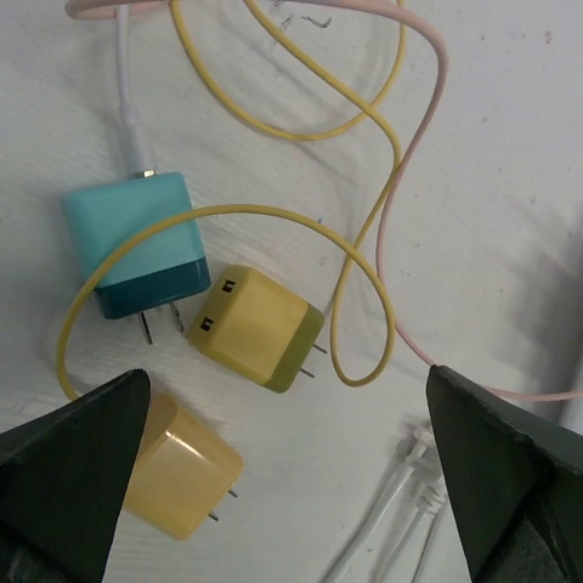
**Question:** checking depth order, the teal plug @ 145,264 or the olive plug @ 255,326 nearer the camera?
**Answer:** The teal plug.

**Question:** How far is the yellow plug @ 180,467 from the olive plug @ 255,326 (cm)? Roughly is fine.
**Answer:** 6 centimeters.

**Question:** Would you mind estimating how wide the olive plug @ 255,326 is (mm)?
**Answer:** 49 millimeters.

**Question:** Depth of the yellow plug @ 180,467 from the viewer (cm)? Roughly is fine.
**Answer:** 18 centimeters.

